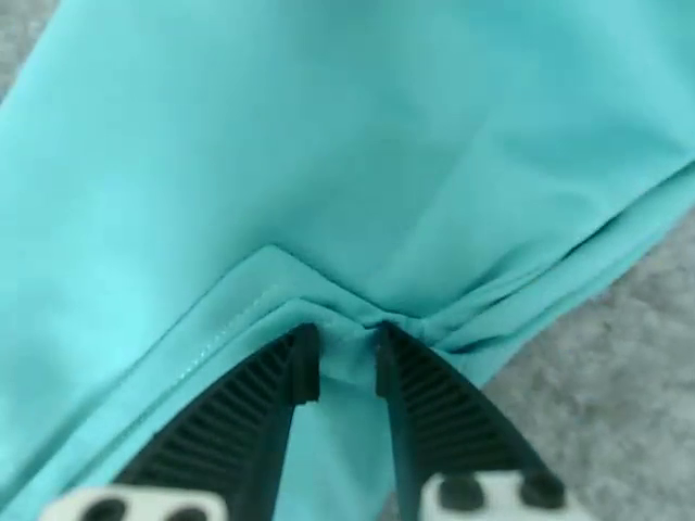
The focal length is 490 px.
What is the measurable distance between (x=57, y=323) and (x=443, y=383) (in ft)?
0.344

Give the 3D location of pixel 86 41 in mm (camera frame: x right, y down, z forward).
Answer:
(-65, -56, 124)

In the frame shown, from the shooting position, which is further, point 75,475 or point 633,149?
point 75,475

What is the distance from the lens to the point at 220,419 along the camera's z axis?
9.4 centimetres

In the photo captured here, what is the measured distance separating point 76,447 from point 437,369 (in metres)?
0.106

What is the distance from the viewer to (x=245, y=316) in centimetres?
13.2

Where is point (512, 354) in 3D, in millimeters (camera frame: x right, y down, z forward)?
(44, 25, 131)

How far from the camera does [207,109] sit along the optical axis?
12.4 cm

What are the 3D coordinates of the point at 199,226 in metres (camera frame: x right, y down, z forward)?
(-0.038, -0.009, 0.127)

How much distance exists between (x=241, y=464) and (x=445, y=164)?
0.272 feet

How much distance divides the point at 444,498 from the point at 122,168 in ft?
0.352

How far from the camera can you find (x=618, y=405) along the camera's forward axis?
0.135 metres

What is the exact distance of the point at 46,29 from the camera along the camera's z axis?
0.410 feet

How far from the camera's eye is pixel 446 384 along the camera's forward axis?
10.3 cm

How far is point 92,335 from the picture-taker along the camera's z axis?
0.443 feet

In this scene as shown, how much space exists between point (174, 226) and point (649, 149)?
117 millimetres

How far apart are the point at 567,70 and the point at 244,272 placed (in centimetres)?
9.4

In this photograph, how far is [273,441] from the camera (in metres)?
0.098

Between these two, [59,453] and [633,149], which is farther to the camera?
[59,453]

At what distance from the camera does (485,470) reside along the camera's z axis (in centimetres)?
8.2

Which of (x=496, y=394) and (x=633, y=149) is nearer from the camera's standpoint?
(x=633, y=149)
